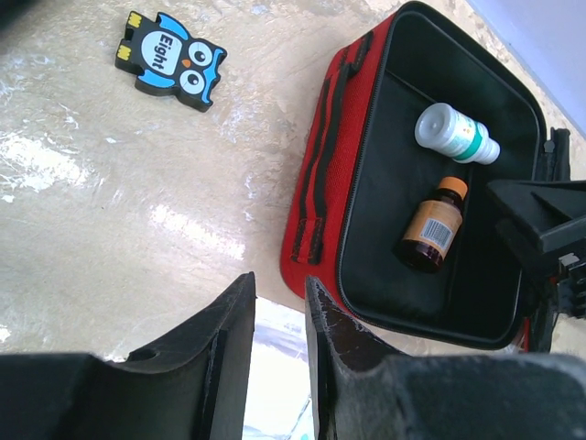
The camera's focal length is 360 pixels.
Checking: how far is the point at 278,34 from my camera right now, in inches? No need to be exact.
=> 12 inches
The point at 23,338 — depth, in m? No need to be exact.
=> 0.22 meters
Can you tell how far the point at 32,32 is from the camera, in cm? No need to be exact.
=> 23 centimeters
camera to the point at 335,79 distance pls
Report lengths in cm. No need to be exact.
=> 29 centimeters
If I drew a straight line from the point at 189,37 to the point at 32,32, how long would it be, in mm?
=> 97 millimeters
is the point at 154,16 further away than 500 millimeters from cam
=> no
